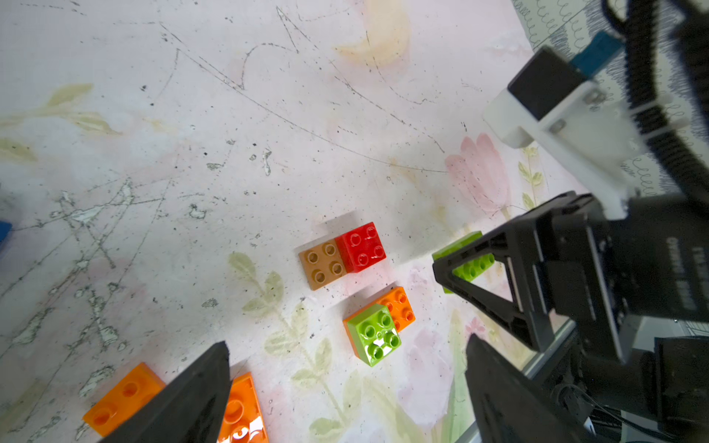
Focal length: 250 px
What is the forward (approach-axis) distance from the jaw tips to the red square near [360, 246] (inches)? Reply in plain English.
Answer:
Measured along the approach axis, the fingertips are short of the red square near [360, 246] by 4.4in.
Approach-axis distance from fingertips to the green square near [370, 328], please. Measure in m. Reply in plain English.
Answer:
The approach-axis offset between the TCP and the green square near [370, 328] is 0.074m.
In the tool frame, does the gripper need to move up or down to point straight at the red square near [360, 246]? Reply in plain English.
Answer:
To aim directly at the red square near [360, 246], the end effector must shift, in its own frame, down.
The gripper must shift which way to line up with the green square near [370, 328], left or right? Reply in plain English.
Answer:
With the gripper as reference, the green square near [370, 328] sits to the right.
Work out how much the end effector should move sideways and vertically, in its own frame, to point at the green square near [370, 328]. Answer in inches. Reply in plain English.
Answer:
The in-plane displacement from the gripper axis to the green square near [370, 328] amounts to 0.6in right and 2.9in down.
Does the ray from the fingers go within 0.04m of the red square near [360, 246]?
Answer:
yes
